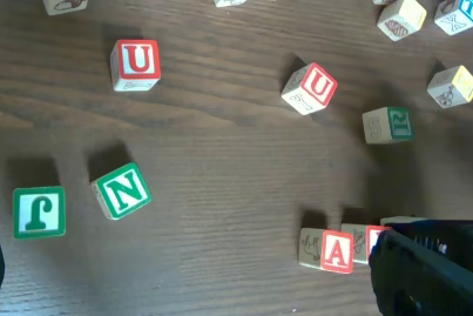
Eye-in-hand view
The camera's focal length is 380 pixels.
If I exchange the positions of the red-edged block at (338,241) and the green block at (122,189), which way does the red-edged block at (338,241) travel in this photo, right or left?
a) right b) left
b
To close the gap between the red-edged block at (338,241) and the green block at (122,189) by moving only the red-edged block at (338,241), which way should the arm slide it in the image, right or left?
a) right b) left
b
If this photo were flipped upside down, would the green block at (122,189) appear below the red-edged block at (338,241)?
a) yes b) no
a
